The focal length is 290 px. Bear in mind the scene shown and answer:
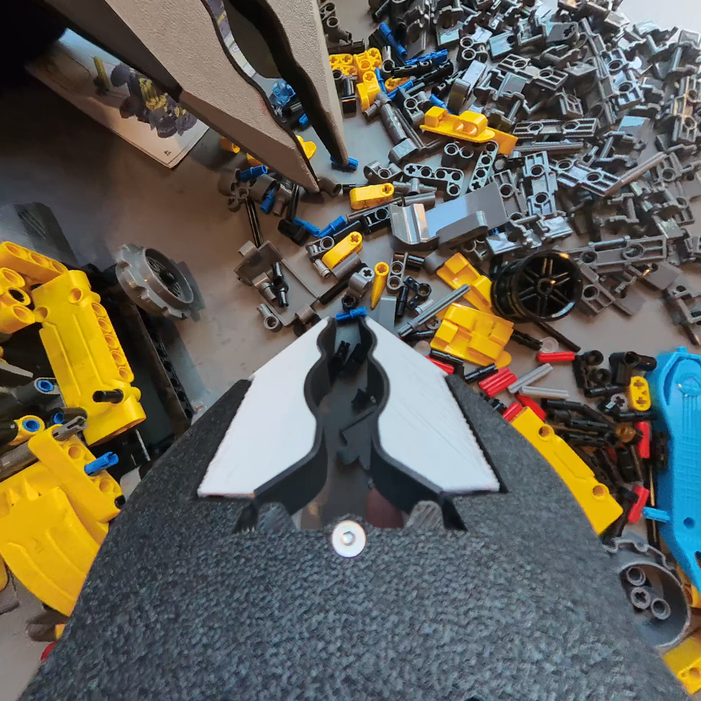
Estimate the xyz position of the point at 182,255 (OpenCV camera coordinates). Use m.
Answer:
(-0.096, -0.054, 0.167)

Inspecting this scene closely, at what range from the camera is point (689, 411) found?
5.11 inches

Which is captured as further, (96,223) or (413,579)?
(96,223)

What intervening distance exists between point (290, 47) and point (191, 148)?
0.314 feet

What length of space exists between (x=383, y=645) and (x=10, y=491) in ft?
0.44

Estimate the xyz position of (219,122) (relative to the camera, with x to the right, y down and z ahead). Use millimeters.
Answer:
(-52, -90, 116)

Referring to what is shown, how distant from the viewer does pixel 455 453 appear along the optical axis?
0.07 meters

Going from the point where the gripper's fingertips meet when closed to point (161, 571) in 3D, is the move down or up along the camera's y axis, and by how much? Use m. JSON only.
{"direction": "down", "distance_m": 0.052}

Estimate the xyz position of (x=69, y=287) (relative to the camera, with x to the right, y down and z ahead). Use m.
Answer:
(-0.119, -0.027, 0.125)

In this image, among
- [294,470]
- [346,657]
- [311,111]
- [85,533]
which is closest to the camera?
[346,657]

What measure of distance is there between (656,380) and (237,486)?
0.587 feet

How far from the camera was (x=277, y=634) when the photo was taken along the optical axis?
41 millimetres

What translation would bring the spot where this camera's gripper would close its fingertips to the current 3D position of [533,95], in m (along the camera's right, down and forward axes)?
(0.100, -0.125, 0.007)

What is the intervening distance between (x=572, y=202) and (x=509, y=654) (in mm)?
187

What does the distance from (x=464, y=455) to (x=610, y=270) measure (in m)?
0.13

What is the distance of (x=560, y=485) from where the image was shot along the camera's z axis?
0.07 metres

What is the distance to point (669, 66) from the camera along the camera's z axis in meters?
0.16

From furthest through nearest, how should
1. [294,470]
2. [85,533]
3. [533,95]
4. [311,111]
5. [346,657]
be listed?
[533,95], [311,111], [85,533], [294,470], [346,657]

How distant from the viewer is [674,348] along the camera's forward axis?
0.14 meters

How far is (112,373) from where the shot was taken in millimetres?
118

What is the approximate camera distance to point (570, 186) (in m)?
0.14

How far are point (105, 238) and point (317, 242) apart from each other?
0.417 ft

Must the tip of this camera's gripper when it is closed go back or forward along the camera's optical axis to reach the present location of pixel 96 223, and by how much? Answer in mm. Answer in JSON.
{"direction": "forward", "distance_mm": 21}

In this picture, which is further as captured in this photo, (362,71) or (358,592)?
(362,71)

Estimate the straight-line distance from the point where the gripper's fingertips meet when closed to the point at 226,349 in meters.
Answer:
0.07

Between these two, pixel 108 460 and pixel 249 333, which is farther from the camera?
pixel 249 333

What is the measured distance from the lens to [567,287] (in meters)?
0.13
